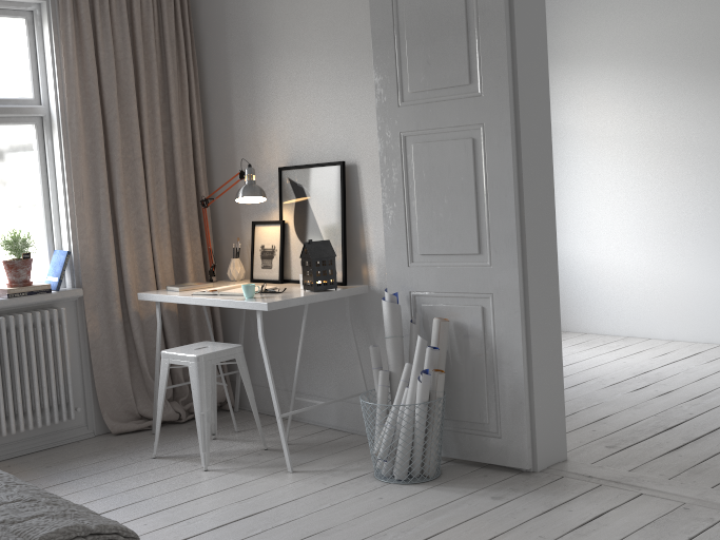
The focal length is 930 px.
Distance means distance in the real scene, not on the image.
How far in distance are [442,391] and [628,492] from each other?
824mm

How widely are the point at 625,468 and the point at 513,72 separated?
173 cm

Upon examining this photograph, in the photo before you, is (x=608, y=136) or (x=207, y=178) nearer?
(x=207, y=178)

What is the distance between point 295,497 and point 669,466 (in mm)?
1580

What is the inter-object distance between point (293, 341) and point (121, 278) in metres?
1.00

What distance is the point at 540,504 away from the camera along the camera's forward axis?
366 cm

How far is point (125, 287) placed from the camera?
16.4 ft

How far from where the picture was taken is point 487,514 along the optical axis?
141 inches

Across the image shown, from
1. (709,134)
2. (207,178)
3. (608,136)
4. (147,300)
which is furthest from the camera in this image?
(608,136)

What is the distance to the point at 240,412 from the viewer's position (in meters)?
5.39

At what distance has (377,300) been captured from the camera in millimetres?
4606

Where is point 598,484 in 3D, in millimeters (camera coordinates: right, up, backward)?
(958, -866, -3860)

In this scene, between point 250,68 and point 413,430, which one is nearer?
point 413,430

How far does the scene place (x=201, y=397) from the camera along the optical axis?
433 cm

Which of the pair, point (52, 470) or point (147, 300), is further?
point (147, 300)

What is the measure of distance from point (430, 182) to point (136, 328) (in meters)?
1.90

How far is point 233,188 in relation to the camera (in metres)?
5.33

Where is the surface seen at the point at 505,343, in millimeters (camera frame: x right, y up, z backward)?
(612, -310, -4008)

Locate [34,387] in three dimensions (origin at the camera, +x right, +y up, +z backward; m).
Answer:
(-1.66, -0.60, -4.68)

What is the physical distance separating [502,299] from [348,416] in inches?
49.5

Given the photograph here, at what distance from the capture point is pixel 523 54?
3.92 m

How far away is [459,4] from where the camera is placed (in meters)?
3.95

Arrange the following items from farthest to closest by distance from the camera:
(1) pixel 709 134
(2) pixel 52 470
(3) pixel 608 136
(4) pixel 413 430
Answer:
(3) pixel 608 136 > (1) pixel 709 134 > (2) pixel 52 470 > (4) pixel 413 430
